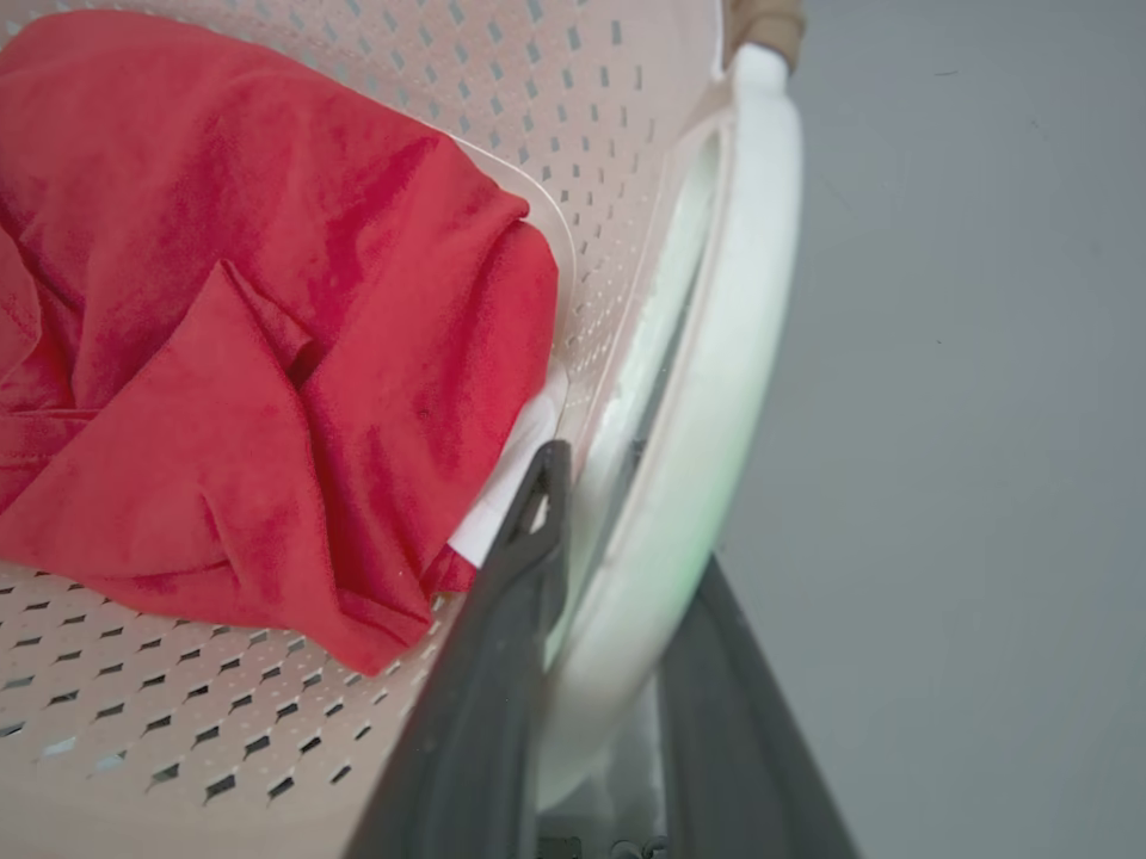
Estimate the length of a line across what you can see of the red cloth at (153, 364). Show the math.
Real size ≈ 18.8 cm
Endpoints: (78, 580), (263, 49)
Apparent size = √((263 - 78)² + (580 - 49)²) = 562 px
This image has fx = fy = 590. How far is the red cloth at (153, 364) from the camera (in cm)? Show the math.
Depth = focal length · real size / apparent size = 590 · 18.8 / 562 = 19.7 cm
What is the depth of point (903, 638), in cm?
39.9
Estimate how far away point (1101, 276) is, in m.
0.424
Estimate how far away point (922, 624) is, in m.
0.400
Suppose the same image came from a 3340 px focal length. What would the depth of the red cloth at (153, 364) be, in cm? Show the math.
Depth = focal length · real size / apparent size = 3340 · 18.8 / 562 = 111.7 cm
